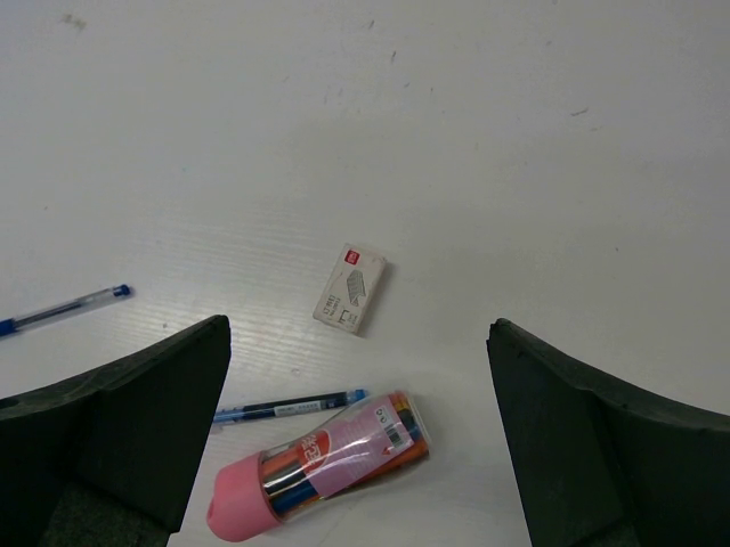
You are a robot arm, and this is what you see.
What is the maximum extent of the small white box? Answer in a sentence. The physical length of the small white box comes to roughly 0.054m.
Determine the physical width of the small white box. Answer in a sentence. The small white box measures 0.029m across.
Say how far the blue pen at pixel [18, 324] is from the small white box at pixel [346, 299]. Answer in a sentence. distance from the blue pen at pixel [18, 324] to the small white box at pixel [346, 299] is roughly 0.237m
